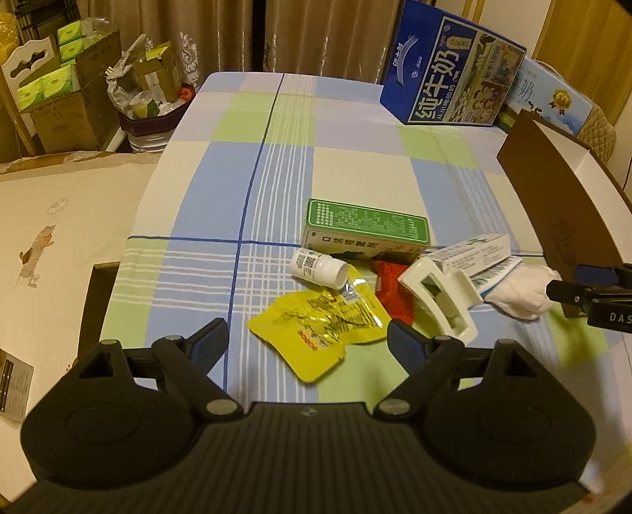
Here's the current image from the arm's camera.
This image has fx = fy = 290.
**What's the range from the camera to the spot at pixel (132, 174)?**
Roughly 715mm.

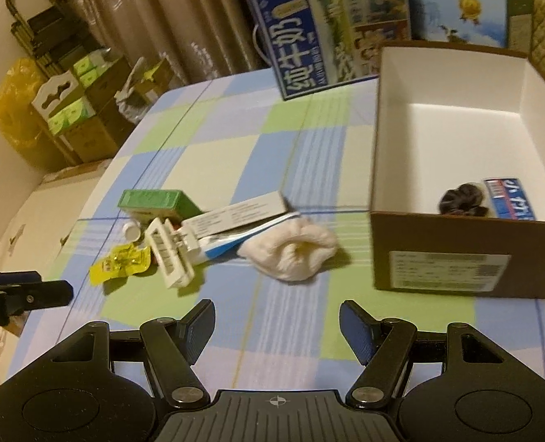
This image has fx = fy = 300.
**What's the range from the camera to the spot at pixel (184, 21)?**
Roughly 1402mm.

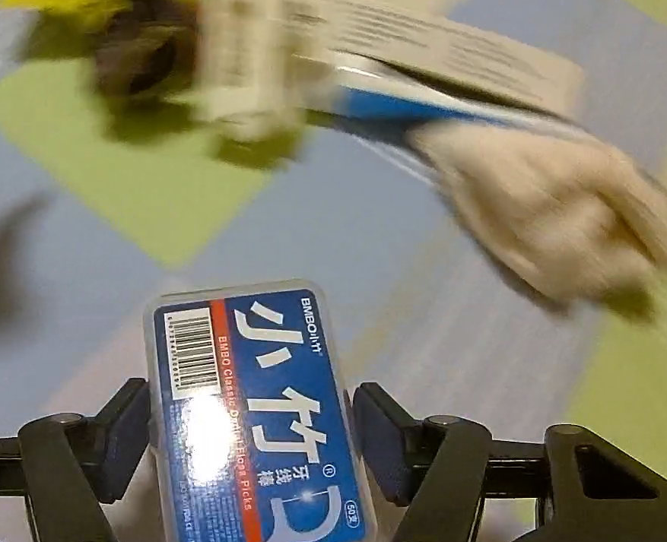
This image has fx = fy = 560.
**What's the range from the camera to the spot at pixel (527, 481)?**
Roughly 89mm.

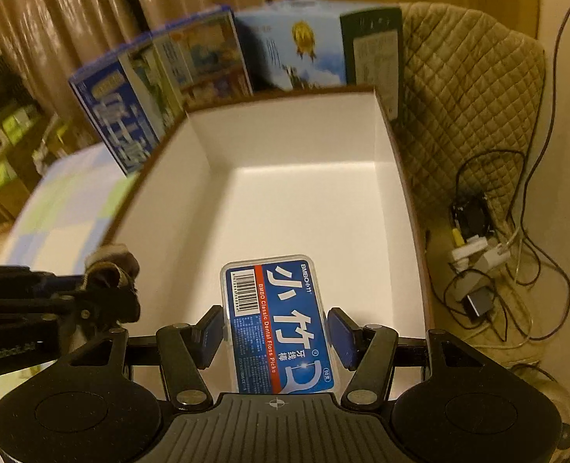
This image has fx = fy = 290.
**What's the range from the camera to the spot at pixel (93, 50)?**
Roughly 1107mm.

